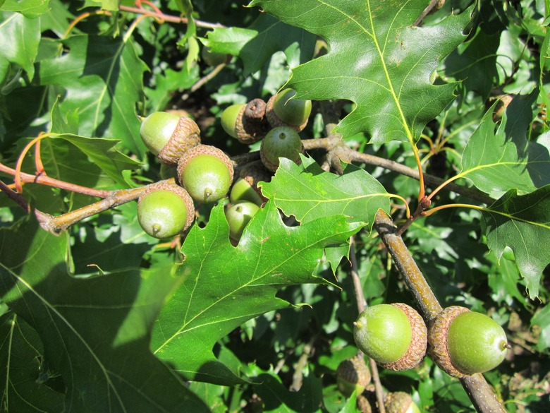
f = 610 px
Input: Report the depth value at the point at [195, 346]. Use a full sentence.
Output: The z-distance from the camera to the point at [195, 346] is 0.188 m.
Input: Find the depth of the green leaf at [236, 284]. Use a full sentence.
Output: The green leaf at [236, 284] appears at a camera distance of 0.182 m.
Input: How far would I have to move to get from the brown acorn cap at [414, 341] to the green leaf at [236, 284] in a straight line? Reply in plain English.
Output: Straight-line distance, the brown acorn cap at [414, 341] to the green leaf at [236, 284]: 0.058 m.
Input: please estimate depth for the brown acorn cap at [414, 341]
Use a full sentence.
Output: The estimated depth of the brown acorn cap at [414, 341] from the camera is 0.189 m.
Input: distance from camera to the point at [147, 203]? Use a full sentence.
Output: The point at [147, 203] lies at roughly 0.205 m from the camera.
Input: How far does the camera sit from the small acorn at [466, 342]? Use a full sentence.
Output: Measured from the camera, the small acorn at [466, 342] is 0.179 m away.
